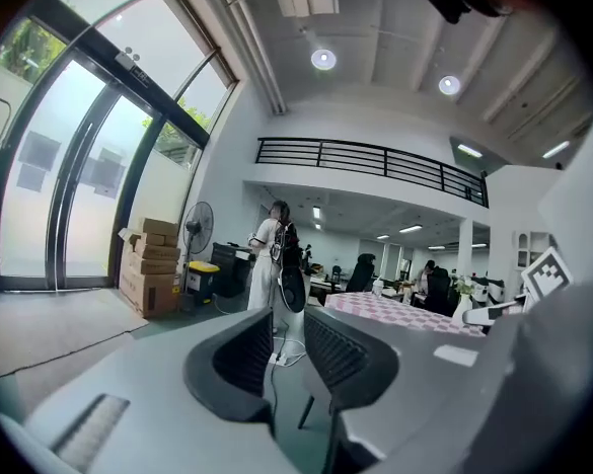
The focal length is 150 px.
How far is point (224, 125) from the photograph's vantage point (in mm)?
2360

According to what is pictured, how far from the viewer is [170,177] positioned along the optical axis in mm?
1896

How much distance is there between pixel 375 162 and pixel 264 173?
260.5cm

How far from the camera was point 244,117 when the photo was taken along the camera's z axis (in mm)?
2837

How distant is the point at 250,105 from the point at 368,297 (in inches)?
173.31

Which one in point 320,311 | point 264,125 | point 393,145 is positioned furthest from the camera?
point 264,125

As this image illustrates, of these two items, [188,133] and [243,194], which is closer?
[188,133]

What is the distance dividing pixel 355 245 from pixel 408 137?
4531mm

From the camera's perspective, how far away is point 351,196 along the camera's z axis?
3617 millimetres

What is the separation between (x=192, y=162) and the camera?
7.477ft

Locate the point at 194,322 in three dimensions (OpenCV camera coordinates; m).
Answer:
(-1.141, 0.975, 1.382)

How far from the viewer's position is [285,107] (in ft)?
11.877

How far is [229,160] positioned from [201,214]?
4.476 feet

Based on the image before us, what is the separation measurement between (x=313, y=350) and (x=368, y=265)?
2.147 meters

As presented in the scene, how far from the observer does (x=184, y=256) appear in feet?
6.506

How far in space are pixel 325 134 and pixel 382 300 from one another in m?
3.833

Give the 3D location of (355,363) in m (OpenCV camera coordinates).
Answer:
(0.031, 0.065, 0.063)

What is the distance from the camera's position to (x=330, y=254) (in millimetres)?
6647

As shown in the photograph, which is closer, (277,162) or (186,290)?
(186,290)

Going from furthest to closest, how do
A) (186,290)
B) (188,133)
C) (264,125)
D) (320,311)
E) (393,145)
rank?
(264,125) → (393,145) → (188,133) → (186,290) → (320,311)

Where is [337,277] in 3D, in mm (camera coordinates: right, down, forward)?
(1808, 1784, 6588)

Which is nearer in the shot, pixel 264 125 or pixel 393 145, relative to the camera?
pixel 393 145

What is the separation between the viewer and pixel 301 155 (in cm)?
343.9
